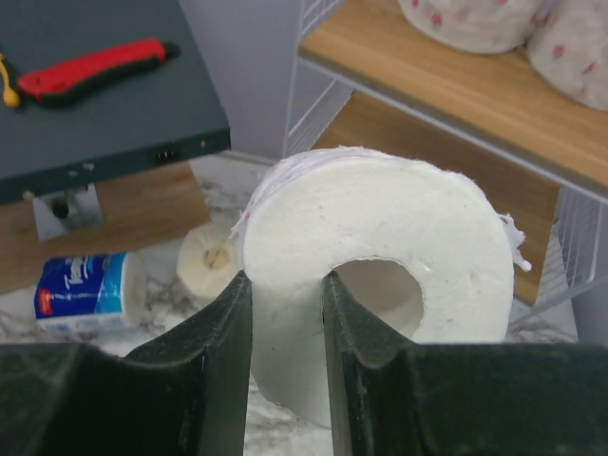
measured distance point [217, 308] to point [140, 143] (m): 0.32
distant one of point [286, 338], point [217, 308]: point [286, 338]
range point [286, 338] to point [593, 294] (m): 0.72
